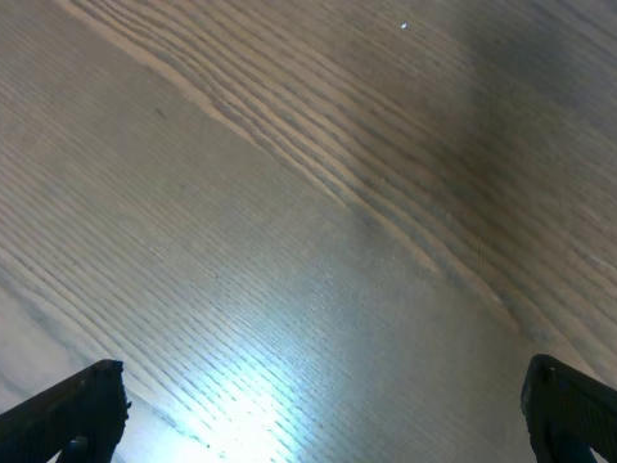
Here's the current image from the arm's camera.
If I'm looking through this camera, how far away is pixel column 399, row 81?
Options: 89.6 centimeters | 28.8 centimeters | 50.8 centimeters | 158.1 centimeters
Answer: 28.8 centimeters
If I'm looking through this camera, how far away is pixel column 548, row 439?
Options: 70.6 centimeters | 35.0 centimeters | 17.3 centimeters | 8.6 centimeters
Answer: 8.6 centimeters
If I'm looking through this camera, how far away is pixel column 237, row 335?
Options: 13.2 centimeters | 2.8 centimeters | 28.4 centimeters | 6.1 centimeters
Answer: 28.4 centimeters
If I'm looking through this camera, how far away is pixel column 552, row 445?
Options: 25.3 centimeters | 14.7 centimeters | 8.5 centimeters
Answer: 8.5 centimeters
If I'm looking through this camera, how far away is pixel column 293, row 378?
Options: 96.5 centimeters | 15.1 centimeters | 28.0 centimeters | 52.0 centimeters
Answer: 28.0 centimeters
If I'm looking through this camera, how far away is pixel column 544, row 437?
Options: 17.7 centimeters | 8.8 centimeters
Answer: 8.8 centimeters
